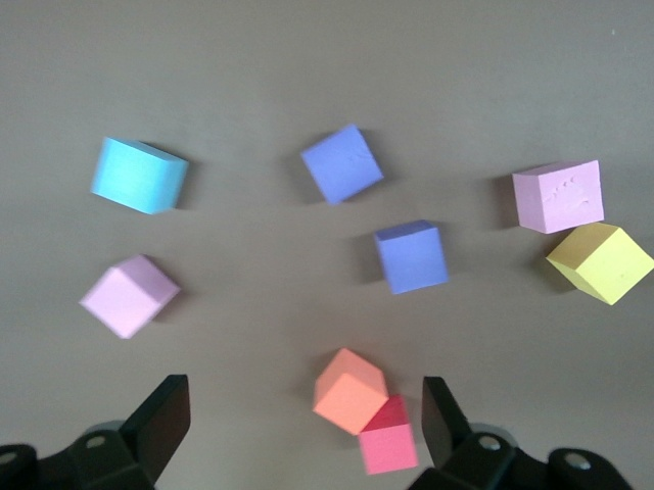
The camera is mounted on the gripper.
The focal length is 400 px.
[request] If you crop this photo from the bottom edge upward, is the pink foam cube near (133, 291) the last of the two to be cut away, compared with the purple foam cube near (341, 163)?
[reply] No.
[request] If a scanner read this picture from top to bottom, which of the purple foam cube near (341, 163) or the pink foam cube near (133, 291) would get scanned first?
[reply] The purple foam cube.
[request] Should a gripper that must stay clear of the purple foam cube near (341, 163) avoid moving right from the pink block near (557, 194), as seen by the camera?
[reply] No.
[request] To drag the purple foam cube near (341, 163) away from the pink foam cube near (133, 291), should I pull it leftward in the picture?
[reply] No.
